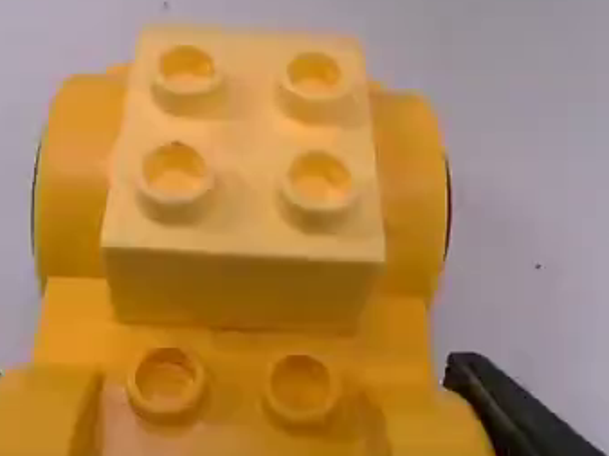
[request] How far is the pale yellow block @ (240, 186) beyond where the jaws currently end, along the gripper axis in mm?
[reply] 6
[request] Is the pale yellow block @ (240, 186) within 10 millimetres of the gripper's line of approach? Yes or no?
[reply] no
